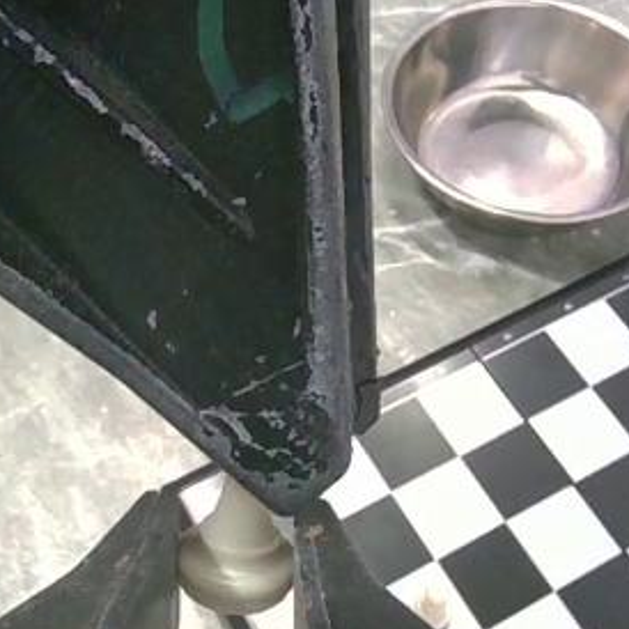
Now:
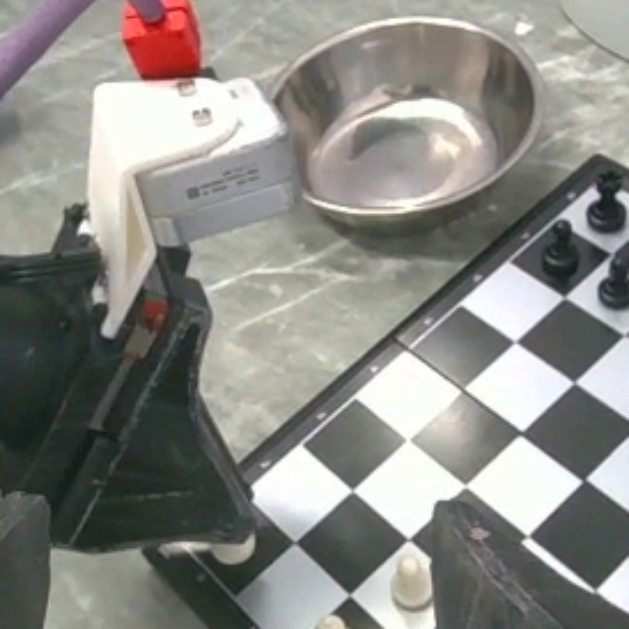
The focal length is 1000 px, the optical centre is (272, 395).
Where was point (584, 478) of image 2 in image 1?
[624, 548]
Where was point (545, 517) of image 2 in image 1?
[577, 576]
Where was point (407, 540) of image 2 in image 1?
[433, 560]
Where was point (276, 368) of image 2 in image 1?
hidden
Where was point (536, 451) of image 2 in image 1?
[583, 506]
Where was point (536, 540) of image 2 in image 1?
[561, 597]
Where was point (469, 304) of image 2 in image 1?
[553, 331]
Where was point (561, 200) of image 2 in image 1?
out of view
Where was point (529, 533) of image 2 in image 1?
[556, 588]
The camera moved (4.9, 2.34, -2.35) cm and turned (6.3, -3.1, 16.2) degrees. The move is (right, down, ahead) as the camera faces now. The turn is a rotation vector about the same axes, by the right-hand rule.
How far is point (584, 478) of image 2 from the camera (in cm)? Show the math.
In image 1: (624, 548)
Lens distortion: small
Corrected for the turn = (624, 548) rotated by (-6.3, 3.1, -16.2) degrees = (738, 549)
Parallax in x = 738 − 584 = 154 px
Pixels from centre = 738 − 272 = 466 px
Depth = (focal length × move right − pixels from centre × move ahead) ÷ parallax = (1000 × 4.9 − 466 × (-2.35)) ÷ 154 = (4900 − (-1095.1)) ÷ 154 = 5995.1 ÷ 154 = 38.9 cm
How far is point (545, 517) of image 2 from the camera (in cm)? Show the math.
In image 1: (577, 576)
Lens distortion: small
Corrected for the turn = (577, 576) rotated by (-6.3, 3.1, -16.2) degrees = (700, 590)
Parallax in x = 700 − 545 = 155 px
Pixels from centre = 700 − 272 = 428 px
Depth = (focal length × move right − pixels from centre × move ahead) ÷ parallax = (1000 × 4.9 − 428 × (-2.35)) ÷ 155 = (4900 − (-1005.8)) ÷ 155 = 5905.8 ÷ 155 = 38.1 cm
